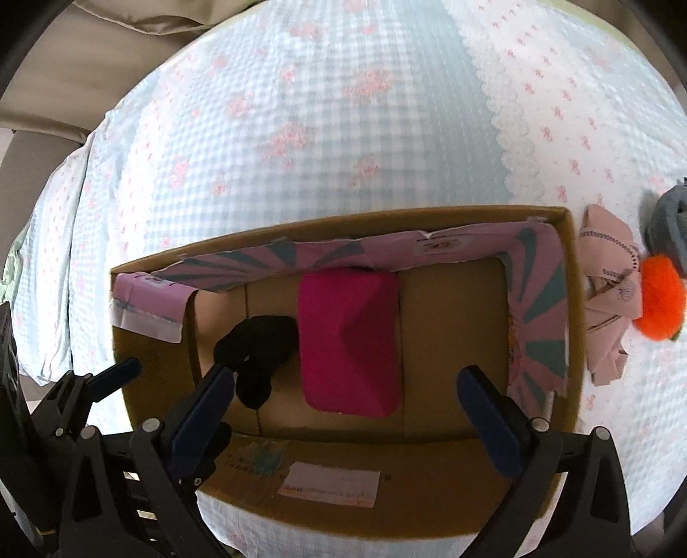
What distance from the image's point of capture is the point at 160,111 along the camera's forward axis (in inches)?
11.78

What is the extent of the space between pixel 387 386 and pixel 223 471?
0.152 meters

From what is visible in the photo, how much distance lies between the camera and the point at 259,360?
0.638ft

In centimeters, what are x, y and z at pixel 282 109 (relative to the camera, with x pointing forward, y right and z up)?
(21.9, -6.2, 18.6)

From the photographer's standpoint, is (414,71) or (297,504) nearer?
(297,504)

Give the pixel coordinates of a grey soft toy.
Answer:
[670,223]

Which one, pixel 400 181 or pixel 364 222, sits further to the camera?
pixel 400 181

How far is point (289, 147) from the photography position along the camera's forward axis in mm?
215

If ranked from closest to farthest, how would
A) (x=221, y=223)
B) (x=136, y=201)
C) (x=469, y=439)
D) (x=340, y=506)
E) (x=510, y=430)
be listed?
(x=510, y=430)
(x=340, y=506)
(x=469, y=439)
(x=221, y=223)
(x=136, y=201)

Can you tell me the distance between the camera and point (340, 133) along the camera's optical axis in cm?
20.1

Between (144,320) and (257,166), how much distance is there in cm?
18.2

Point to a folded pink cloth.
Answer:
[606,292]

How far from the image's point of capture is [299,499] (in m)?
0.133

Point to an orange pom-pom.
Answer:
(659, 300)

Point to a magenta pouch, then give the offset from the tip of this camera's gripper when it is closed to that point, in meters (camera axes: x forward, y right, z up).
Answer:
(348, 338), offset (0.030, 0.002, 0.007)

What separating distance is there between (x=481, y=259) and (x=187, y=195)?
0.307m

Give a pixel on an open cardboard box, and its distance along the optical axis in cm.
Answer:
(429, 472), 14.6 cm

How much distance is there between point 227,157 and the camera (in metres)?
0.238

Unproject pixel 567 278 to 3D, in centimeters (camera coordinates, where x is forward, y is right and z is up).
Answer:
(8.2, 9.6, 0.5)

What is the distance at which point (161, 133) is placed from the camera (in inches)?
11.36

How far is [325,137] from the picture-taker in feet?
0.672

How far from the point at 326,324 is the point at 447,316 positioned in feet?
0.275
